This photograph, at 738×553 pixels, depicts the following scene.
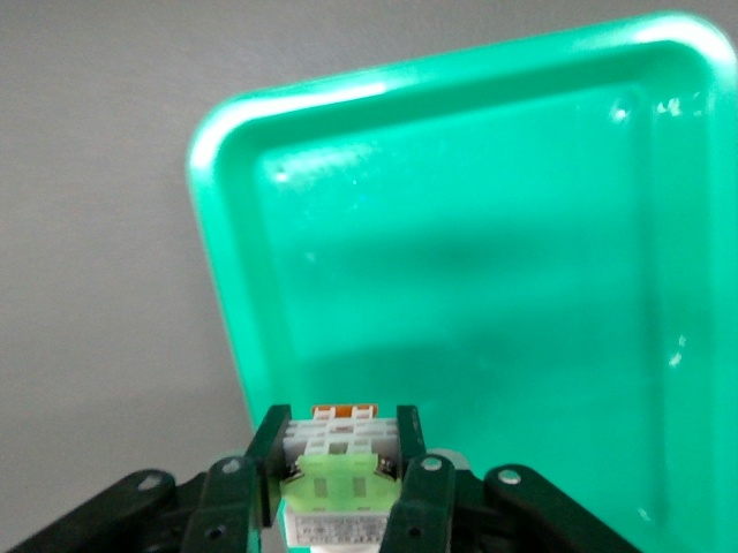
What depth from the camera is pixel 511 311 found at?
25.6cm

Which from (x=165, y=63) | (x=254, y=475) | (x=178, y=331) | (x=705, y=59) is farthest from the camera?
(x=178, y=331)

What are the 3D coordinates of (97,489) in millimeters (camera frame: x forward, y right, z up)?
(279, -173, -131)

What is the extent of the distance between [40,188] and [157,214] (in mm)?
64

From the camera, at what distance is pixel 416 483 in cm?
10.7

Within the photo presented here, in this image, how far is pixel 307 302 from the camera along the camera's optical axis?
25.4 centimetres

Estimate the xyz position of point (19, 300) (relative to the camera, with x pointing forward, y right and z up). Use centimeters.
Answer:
(25.3, -20.2, -1.1)

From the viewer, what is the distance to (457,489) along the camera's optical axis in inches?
4.42

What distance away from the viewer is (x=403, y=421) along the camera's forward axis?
0.146m

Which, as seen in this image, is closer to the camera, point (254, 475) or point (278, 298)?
point (254, 475)

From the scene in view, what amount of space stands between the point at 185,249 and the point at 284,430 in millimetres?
141

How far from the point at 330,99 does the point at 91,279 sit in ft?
0.551

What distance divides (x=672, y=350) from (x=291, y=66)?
263 millimetres

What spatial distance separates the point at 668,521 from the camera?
283mm

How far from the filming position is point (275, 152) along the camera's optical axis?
23.6 cm

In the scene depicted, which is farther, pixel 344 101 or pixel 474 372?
pixel 474 372

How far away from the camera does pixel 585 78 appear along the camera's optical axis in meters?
0.220

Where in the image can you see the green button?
(333, 478)
